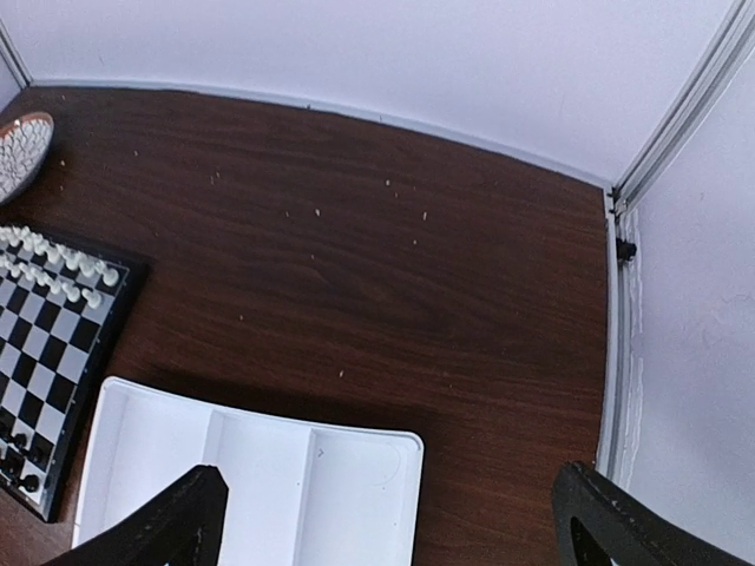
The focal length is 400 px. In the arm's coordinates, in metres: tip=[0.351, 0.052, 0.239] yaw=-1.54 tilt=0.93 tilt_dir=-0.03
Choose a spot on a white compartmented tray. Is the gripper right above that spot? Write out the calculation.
White compartmented tray: at (323, 494)
Spot straight below the gripper: (370, 488)
Offset right in the picture ≈ -0.037 m
Offset up in the picture ≈ -0.006 m
Picture right, in the arm's axes = (cos(yaw), sin(yaw)) = (cos(-1.54), sin(-1.54)) = (0.031, -1.000)
Picture up, in the arm's axes = (-sin(yaw), cos(yaw)) = (1.000, 0.031)
Move = offset right * picture right + offset up * picture up = -0.037 * (0.031, -1.000) + (-0.006) * (1.000, 0.031) = (-0.007, 0.037) m
Target = tip + move = (0.351, 0.052) + (-0.007, 0.037) = (0.344, 0.089) m
Length of the move = sqrt((-0.007)^2 + 0.037^2) = 0.038 m
Lined up (within 0.02 m)? 0.038 >= 0.02, so no
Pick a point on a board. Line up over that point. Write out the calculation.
Board: at (59, 336)
Spot straight below the gripper: (370, 488)
Offset right in the picture ≈ -0.317 m
Offset up in the picture ≈ 0.109 m
Picture right, in the arm's axes = (cos(yaw), sin(yaw)) = (cos(-1.54), sin(-1.54)) = (0.031, -1.000)
Picture up, in the arm's axes = (-sin(yaw), cos(yaw)) = (1.000, 0.031)
Move = offset right * picture right + offset up * picture up = -0.317 * (0.031, -1.000) + 0.109 * (1.000, 0.031) = (0.099, 0.320) m
Target = tip + move = (0.351, 0.052) + (0.099, 0.320) = (0.450, 0.372) m
Length of the move = sqrt(0.099^2 + 0.320^2) = 0.335 m
Already lined up (within 0.02 m)? 0.335 >= 0.02, so no
